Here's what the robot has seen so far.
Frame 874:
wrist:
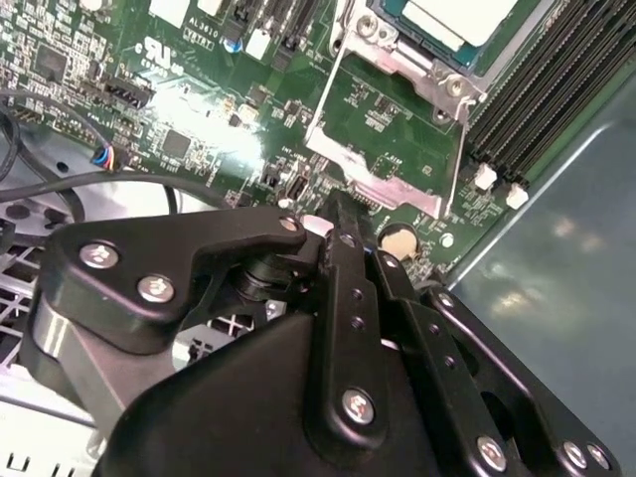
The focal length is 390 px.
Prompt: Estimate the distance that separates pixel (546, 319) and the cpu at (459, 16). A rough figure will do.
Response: 13 centimeters

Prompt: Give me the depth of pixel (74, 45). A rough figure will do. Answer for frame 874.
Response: 16 centimeters

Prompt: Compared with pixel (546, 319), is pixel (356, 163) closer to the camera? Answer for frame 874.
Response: No

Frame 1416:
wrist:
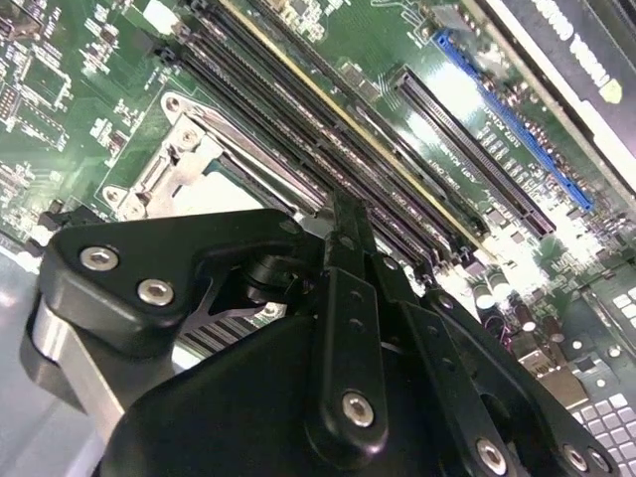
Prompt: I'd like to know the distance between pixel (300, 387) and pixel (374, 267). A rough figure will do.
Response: 6 centimeters

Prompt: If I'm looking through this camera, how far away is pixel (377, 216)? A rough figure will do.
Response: 18 centimeters

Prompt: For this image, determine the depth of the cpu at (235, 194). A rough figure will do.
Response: 17 centimeters

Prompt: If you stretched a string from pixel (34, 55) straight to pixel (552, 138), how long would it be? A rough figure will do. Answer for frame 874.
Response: 23 centimeters

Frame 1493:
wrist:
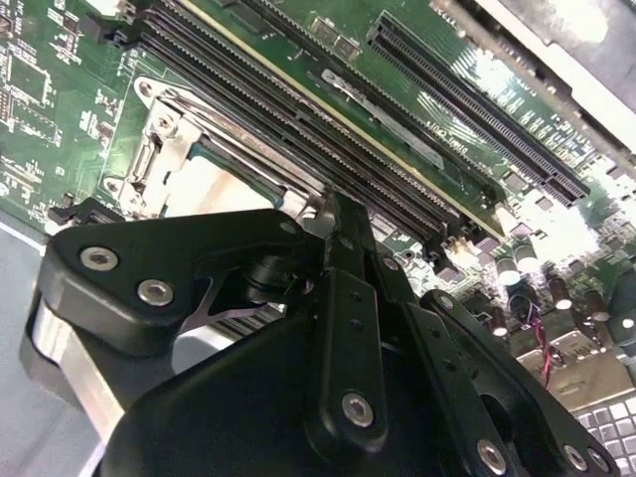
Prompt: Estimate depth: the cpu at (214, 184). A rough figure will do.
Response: 16 centimeters

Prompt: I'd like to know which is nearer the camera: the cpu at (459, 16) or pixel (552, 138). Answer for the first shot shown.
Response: The cpu at (459, 16)

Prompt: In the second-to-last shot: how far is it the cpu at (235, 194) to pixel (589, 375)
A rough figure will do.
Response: 18 centimeters

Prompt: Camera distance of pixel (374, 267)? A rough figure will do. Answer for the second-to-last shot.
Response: 12 centimeters

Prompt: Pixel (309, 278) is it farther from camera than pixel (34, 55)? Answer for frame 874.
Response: No

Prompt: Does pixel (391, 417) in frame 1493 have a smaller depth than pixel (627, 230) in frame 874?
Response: Yes

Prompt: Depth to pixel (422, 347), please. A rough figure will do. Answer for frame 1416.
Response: 8 centimeters

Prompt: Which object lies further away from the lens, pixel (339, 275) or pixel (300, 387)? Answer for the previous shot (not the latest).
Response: Pixel (339, 275)

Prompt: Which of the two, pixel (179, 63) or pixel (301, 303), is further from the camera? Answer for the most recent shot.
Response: Pixel (179, 63)

